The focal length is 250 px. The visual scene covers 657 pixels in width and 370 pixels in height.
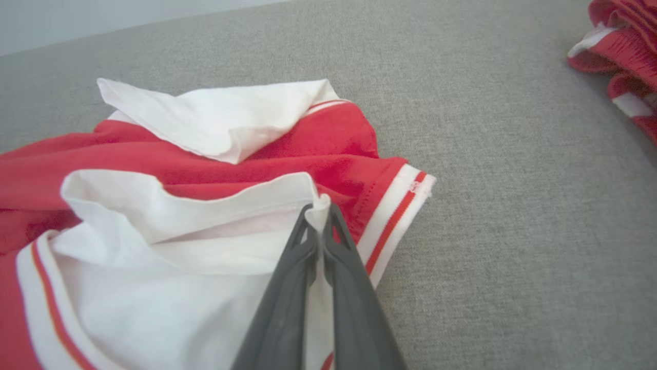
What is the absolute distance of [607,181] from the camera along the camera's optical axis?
12.9cm

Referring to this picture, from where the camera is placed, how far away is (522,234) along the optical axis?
4.74 inches

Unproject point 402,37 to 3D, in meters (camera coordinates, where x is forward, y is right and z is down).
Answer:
(0.201, 0.060, -0.135)

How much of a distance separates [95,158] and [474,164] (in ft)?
0.685

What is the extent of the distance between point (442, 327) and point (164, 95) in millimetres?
199

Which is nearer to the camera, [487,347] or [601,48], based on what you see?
[487,347]

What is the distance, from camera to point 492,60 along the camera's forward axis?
179 millimetres

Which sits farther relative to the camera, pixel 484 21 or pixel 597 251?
pixel 484 21

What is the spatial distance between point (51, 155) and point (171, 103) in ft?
0.249

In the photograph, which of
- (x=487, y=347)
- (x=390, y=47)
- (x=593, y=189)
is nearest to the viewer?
(x=487, y=347)

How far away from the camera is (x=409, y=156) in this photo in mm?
143

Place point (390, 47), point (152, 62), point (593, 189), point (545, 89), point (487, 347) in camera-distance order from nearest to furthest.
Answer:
point (487, 347), point (593, 189), point (545, 89), point (390, 47), point (152, 62)

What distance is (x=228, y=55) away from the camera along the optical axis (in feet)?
0.689

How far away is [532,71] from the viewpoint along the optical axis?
171 mm

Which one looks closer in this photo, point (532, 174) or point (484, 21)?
point (532, 174)

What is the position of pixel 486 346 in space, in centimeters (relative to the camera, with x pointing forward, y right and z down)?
(10.3, 6.7, 6.1)

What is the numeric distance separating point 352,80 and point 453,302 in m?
0.153

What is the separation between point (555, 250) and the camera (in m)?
0.116

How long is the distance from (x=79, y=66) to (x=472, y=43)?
1.172 ft

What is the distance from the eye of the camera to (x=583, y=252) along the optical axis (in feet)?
0.377

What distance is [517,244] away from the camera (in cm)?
11.9

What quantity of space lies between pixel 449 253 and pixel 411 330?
4.0 centimetres

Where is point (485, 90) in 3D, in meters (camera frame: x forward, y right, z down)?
(0.164, 0.104, -0.075)
